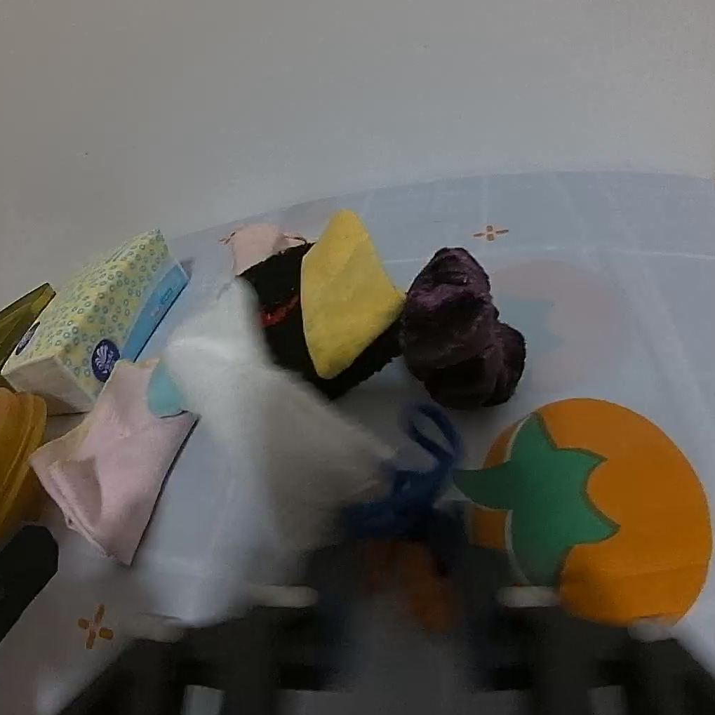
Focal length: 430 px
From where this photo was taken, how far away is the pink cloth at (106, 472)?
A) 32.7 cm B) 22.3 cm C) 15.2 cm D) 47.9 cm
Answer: C)
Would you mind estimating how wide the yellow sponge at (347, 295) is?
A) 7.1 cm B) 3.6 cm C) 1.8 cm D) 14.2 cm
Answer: B)
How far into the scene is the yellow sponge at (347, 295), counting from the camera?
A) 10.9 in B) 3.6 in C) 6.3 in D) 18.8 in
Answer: C)
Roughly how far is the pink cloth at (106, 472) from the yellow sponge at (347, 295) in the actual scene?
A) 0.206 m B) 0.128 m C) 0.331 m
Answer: B)
